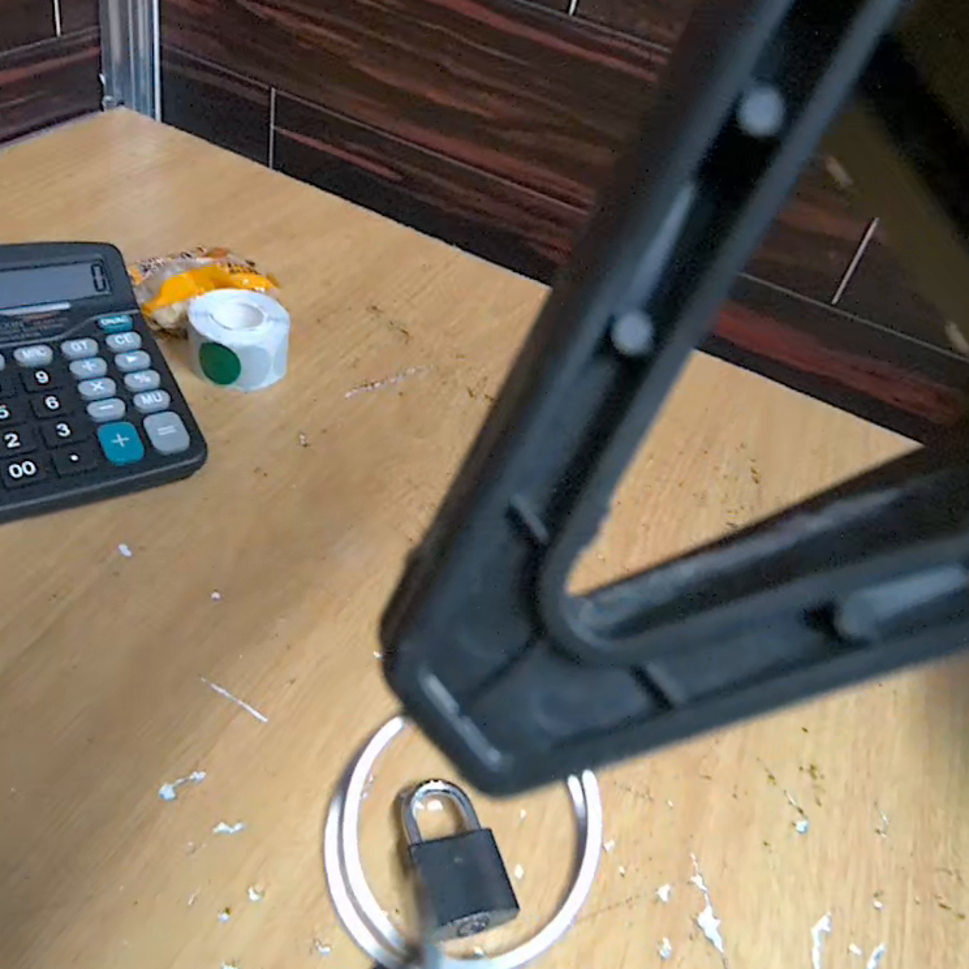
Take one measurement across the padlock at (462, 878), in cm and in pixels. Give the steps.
Physical size ~ 5.3 cm
Edge pixels: (440, 780), (475, 934)
Size in the image = sqrt((475 - 440)**2 + (934 - 780)**2) = 158 px
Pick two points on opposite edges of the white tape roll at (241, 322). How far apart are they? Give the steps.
Physical size ~ 5.4 cm
Edge pixels: (238, 289), (238, 388)
Size in the image = 388 - 289 = 99 px
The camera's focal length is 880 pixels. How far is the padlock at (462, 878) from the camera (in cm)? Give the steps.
Depth = focal length * physical size / size in the image = 880 * 5.3 / 158 = 29.5 cm
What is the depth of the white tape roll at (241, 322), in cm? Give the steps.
Depth = focal length * physical size / size in the image = 880 * 5.4 / 99 = 48.0 cm
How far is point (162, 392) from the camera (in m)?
0.422
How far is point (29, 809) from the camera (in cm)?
28.9
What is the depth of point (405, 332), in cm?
54.0
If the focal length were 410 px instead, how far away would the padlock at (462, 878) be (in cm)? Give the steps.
Depth = focal length * physical size / size in the image = 410 * 5.3 / 158 = 13.8 cm
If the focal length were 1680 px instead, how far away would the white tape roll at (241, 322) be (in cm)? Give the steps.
Depth = focal length * physical size / size in the image = 1680 * 5.4 / 99 = 91.6 cm
